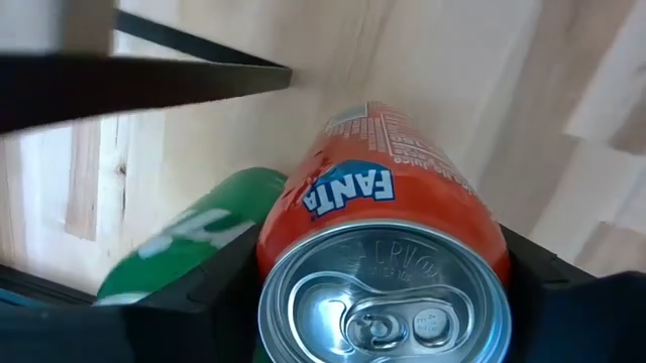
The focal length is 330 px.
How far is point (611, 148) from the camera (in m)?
0.173
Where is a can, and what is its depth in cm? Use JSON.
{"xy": [382, 251], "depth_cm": 6.2}
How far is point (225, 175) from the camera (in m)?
0.206
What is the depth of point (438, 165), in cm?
7.5
